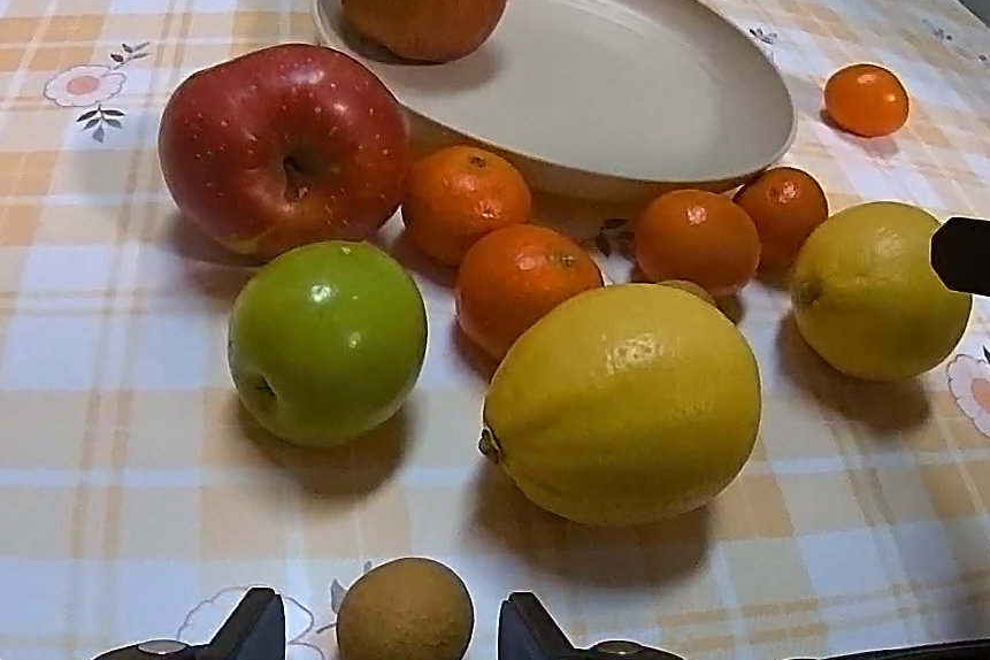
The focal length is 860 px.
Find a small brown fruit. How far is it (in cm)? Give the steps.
Pixel: (406, 627)
Endpoints: (342, 597), (463, 657)
Size in pixels = √((463 - 342)² + (657 - 597)²) = 135 px
Real size ≈ 2.5 cm
Distance from the camera = focal length · real size / size in pixels = 860 · 2.5 / 135 = 15.9 cm
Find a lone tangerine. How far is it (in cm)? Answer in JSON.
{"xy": [866, 101], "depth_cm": 33.7}
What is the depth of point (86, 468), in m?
0.199
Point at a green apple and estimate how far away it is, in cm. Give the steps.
Pixel: (328, 343)
Endpoints: (328, 242), (328, 447)
Size in pixels = 447 - 242 = 205 px
Real size ≈ 4.6 cm
Distance from the camera = focal length · real size / size in pixels = 860 · 4.6 / 205 = 19.3 cm
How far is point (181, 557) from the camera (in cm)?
18.9
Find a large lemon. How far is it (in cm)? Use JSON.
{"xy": [621, 403], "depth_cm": 16.9}
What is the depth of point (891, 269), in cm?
21.6
